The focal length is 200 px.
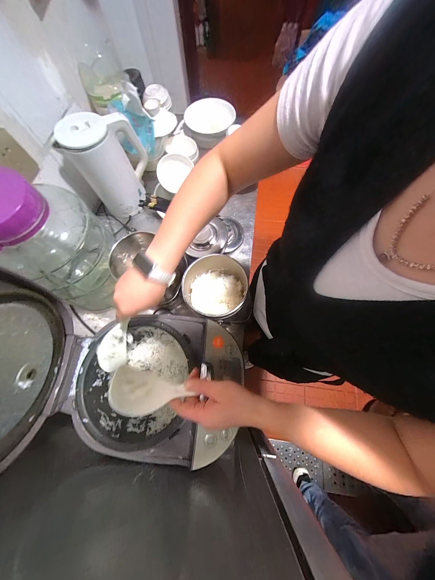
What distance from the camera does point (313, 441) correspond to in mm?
257

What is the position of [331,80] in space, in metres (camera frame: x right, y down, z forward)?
(0.101, -0.185, 0.178)

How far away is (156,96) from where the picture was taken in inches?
29.22

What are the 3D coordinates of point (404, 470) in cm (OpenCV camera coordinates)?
(21.0, 20.3, 22.6)

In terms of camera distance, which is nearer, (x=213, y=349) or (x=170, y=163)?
(x=213, y=349)

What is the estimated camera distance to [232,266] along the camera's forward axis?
0.509 m

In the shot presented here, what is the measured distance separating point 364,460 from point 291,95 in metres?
0.414

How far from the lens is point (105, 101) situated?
626mm

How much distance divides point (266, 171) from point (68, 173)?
2.175 ft

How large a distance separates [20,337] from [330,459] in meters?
0.452

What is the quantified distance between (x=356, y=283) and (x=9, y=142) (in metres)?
0.742

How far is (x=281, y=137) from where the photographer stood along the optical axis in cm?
22.5

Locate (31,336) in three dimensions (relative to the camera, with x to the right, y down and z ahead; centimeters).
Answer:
(-28.7, 7.1, 31.0)

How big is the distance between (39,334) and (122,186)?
53.1 centimetres

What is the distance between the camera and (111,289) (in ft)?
1.969

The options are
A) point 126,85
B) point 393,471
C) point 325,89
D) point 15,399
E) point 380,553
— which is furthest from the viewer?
point 380,553

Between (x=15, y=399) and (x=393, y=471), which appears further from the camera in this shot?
(x=15, y=399)

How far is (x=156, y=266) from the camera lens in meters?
0.288

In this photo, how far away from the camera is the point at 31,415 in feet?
1.069

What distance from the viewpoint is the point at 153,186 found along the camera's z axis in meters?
0.783

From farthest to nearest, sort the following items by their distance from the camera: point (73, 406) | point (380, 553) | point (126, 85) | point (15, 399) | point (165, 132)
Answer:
1. point (165, 132)
2. point (380, 553)
3. point (126, 85)
4. point (73, 406)
5. point (15, 399)

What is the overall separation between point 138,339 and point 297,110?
50.9cm

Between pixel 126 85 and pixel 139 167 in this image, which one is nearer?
pixel 126 85
